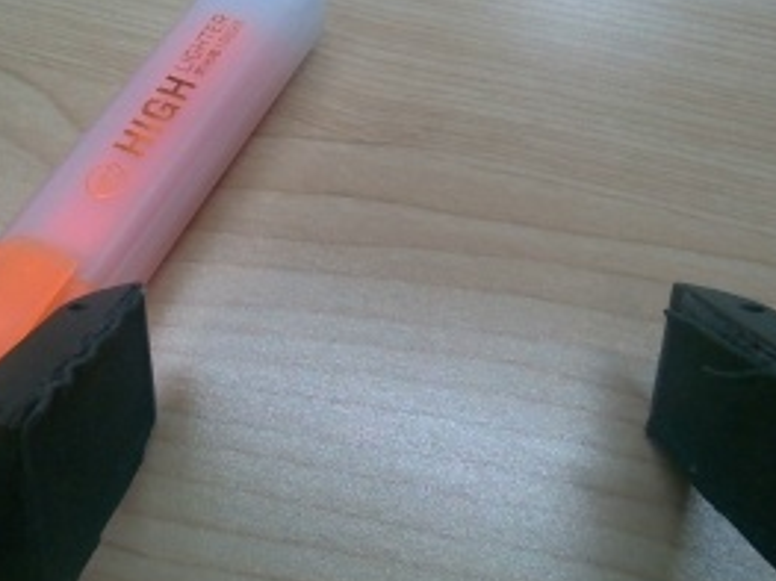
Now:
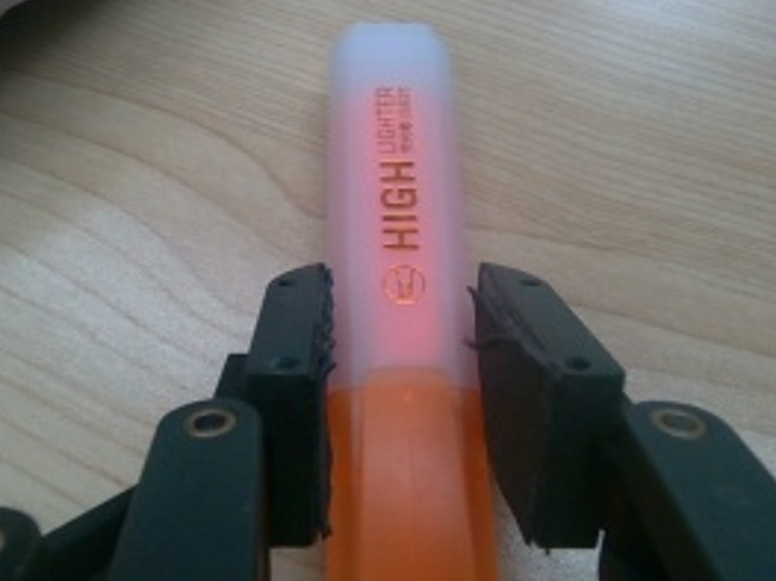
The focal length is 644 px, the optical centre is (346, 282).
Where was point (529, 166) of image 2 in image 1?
[310, 77]
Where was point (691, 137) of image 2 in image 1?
[467, 40]
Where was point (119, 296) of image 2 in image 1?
out of view
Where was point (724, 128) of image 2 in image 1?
[498, 30]
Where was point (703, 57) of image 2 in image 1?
out of view
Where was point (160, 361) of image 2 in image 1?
out of view
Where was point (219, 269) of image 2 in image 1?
out of view
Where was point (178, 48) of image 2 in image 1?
out of view
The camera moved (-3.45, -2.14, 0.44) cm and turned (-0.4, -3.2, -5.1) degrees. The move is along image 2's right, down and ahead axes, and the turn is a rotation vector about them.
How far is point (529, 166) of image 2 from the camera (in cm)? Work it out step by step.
Match in image 1: (310, 77)
Lens distortion: small
With the camera's turn undone = (310, 77) rotated by (0.4, 3.2, 5.1) degrees = (365, 71)
Parallax in x = 365 - 529 = -164 px
Pixels from centre = 365 - 346 = 19 px
Depth = (focal length * move right - pixels from centre * move ahead) / parallax = (644 * (-3.45) - 19 * 0.44) / (-164) = (-2221.8 - 8.36) / (-164) = -2230.16 / (-164) = 13.6 cm
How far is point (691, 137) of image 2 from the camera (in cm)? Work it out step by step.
Match in image 1: (467, 40)
Lens distortion: small
With the camera's turn undone = (467, 40) rotated by (0.4, 3.2, 5.1) degrees = (527, 45)
Parallax in x = 527 - 691 = -164 px
Pixels from centre = 527 - 346 = 181 px
Depth = (focal length * move right - pixels from centre * move ahead) / parallax = (644 * (-3.45) - 181 * 0.44) / (-164) = (-2221.8 - 79.64) / (-164) = -2301.44 / (-164) = 14.0 cm
